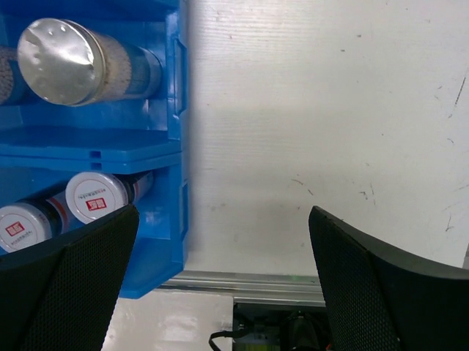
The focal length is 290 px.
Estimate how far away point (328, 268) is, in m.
0.12
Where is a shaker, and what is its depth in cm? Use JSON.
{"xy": [80, 58], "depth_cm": 19.6}
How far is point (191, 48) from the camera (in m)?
0.33
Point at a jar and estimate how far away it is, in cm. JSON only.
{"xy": [100, 195], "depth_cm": 28.7}
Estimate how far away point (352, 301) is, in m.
0.09
